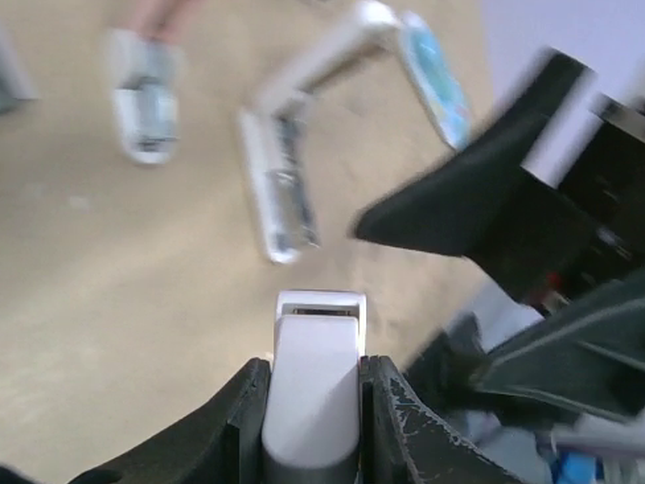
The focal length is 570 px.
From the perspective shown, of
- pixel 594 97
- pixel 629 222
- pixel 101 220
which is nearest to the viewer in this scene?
pixel 629 222

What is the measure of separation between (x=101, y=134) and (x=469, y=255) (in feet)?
0.638

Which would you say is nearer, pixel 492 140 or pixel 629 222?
pixel 629 222

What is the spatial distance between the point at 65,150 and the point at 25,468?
147 millimetres

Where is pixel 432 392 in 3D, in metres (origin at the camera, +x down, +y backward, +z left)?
(0.142, -0.527, -0.105)

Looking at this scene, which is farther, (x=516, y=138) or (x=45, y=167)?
(x=45, y=167)

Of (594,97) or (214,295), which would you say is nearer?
(214,295)

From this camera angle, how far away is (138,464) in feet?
0.250

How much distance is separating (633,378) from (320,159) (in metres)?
0.296

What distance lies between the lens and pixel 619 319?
0.177m

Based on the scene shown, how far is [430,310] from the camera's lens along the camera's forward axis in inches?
23.18

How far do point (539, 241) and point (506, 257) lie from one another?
0.057 feet

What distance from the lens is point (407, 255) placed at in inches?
21.86

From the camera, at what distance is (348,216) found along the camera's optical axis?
47.4 cm

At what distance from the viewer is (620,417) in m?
0.197

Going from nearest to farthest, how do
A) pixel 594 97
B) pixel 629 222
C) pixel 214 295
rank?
pixel 629 222, pixel 214 295, pixel 594 97

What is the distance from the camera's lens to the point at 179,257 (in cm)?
33.0

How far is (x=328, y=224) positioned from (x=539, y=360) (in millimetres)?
289

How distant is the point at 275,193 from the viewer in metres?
0.377

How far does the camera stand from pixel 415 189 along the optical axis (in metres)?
0.229

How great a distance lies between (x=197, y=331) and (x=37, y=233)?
10.7 centimetres

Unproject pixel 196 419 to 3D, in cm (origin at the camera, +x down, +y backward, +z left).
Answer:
(3.1, -9.8, 2.2)

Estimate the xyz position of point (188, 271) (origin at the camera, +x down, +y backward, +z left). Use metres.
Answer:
(0.018, -0.335, 0.078)
